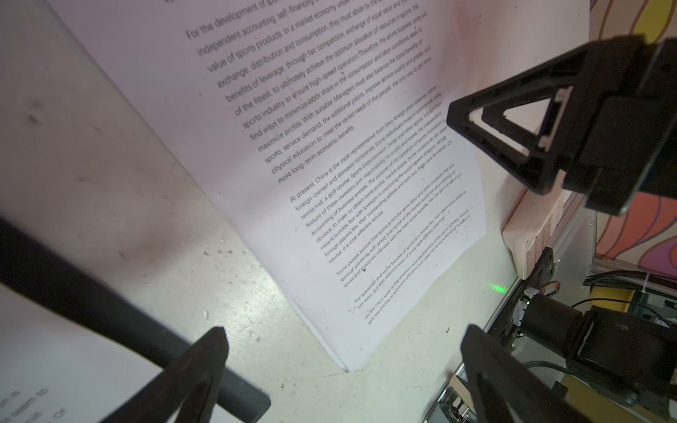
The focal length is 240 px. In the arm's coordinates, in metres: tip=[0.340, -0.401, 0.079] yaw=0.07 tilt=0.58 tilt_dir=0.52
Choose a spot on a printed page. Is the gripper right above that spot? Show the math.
Printed page: pixel (292, 97)
Spot straight below the gripper: (284, 273)
Error right in the picture ≈ 0.009 m
Error up in the picture ≈ 0.098 m
Picture right, in the arm's axes = (cos(yaw), sin(yaw)) = (cos(0.07), sin(0.07)) = (0.998, 0.070)
Picture up, in the arm's axes = (-sin(yaw), cos(yaw)) = (-0.070, 0.998)
Move = error right × picture right + error up × picture up = 0.009 × (0.998, 0.070) + 0.098 × (-0.070, 0.998) = (0.002, 0.098) m
Target = tip + move = (0.340, -0.401) + (0.002, 0.098) = (0.342, -0.303) m
Distance to move = √(0.002² + 0.098²) = 0.098 m
Lined up (within 0.02 m)? 0.098 ≥ 0.02, so no
